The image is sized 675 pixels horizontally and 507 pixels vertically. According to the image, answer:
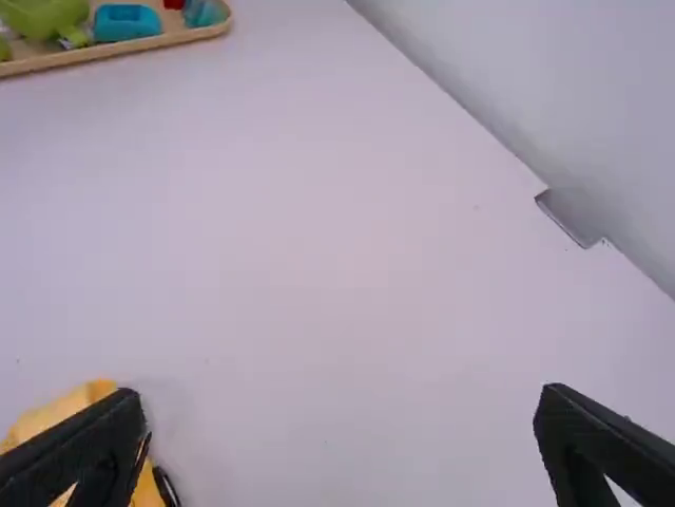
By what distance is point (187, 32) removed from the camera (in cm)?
42.0

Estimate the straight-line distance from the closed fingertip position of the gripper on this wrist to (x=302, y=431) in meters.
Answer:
0.170

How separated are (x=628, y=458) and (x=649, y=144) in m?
0.363

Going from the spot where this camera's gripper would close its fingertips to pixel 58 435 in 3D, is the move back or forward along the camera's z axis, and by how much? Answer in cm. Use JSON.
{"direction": "back", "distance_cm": 2.5}

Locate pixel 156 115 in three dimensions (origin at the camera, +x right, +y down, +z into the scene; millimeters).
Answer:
(-163, -128, 369)

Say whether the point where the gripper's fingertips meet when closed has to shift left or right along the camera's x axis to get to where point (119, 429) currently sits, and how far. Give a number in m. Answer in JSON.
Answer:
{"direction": "left", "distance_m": 0.046}

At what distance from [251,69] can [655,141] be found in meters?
0.371

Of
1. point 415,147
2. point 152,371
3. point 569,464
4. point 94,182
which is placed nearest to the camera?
point 569,464

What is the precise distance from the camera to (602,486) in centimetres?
8.0

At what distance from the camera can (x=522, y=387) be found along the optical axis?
0.284 meters

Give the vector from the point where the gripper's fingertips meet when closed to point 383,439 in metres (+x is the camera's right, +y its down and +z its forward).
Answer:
(0.027, 0.076, 0.158)

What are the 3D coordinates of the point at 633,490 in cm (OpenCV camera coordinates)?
(4.6, 3.7, 6.5)

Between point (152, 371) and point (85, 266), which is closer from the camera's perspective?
point (152, 371)

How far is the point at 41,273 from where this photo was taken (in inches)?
10.88

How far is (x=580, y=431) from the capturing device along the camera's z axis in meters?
0.077

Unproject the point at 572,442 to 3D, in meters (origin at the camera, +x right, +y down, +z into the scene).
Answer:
(0.046, 0.036, 0.080)

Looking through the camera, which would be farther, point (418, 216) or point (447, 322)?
point (418, 216)

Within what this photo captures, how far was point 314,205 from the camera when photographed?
34.2 centimetres

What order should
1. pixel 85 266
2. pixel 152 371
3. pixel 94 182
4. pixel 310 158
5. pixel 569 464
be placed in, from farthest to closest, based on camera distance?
1. pixel 310 158
2. pixel 94 182
3. pixel 85 266
4. pixel 152 371
5. pixel 569 464

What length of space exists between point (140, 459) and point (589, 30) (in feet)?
1.453

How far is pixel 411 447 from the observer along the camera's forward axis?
0.252 m

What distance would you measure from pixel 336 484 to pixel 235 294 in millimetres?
137

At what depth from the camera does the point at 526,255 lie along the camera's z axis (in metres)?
0.348

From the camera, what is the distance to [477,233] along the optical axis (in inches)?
13.88

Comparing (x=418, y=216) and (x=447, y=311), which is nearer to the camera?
(x=447, y=311)

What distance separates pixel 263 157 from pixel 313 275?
0.123 metres

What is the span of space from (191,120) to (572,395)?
372 millimetres
